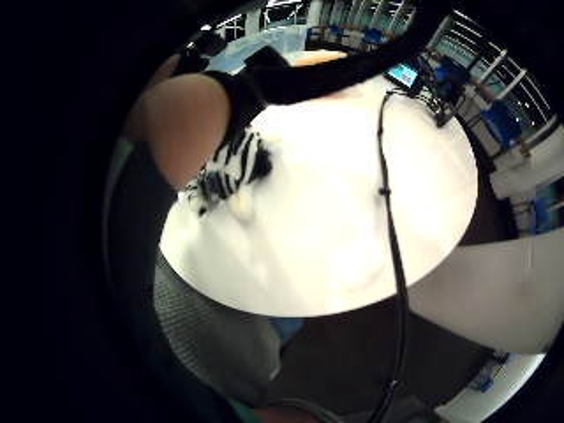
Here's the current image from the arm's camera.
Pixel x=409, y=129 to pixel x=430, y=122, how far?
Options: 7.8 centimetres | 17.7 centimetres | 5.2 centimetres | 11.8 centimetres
11.8 centimetres
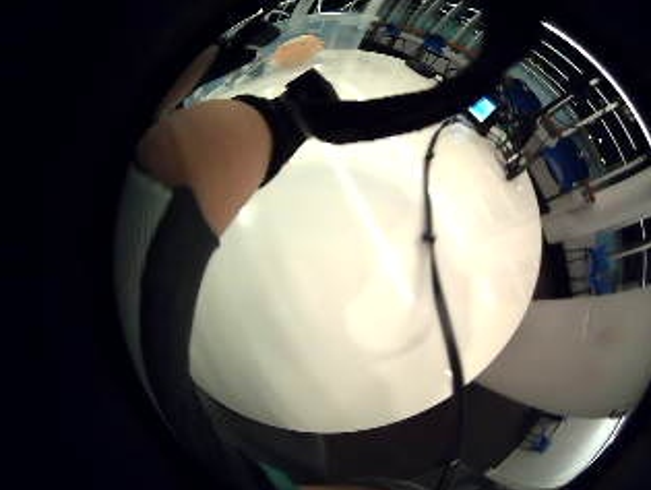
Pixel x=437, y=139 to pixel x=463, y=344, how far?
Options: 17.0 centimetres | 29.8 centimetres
29.8 centimetres
